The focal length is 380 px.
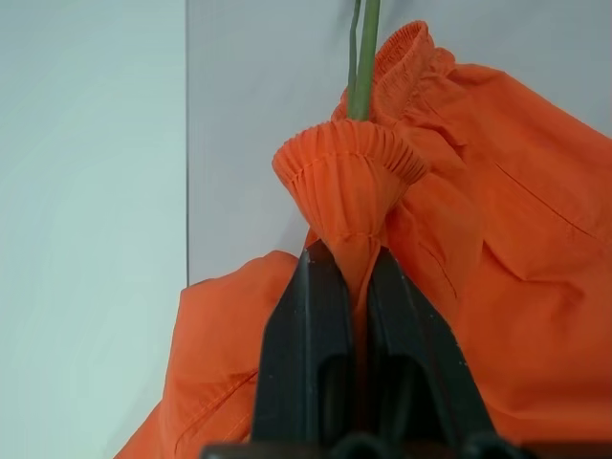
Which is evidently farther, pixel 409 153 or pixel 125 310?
pixel 125 310

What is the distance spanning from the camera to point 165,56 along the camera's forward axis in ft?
1.356

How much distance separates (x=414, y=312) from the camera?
66 mm

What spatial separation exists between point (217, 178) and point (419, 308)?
0.972ft

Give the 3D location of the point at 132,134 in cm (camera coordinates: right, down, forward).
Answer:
(-18.1, -10.3, 39.3)

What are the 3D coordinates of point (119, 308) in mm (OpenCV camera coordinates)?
(-165, 68, 333)

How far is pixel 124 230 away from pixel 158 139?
9.9cm

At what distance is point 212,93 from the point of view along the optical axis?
0.373m

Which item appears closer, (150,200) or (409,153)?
(409,153)

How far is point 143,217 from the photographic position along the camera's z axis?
354mm

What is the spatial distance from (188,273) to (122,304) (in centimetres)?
7.1

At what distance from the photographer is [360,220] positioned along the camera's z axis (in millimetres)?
74

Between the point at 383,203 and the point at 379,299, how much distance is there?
2.1 centimetres

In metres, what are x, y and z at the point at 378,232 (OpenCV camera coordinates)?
(0.015, 0.000, 0.076)

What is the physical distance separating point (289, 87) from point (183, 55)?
0.479ft

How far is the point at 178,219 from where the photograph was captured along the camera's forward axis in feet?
1.116

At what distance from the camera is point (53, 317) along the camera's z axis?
0.356 meters

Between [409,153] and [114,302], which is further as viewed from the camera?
[114,302]

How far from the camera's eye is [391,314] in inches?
2.56

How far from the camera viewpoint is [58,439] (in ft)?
1.039

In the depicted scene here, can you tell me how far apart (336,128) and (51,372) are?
38.3 centimetres
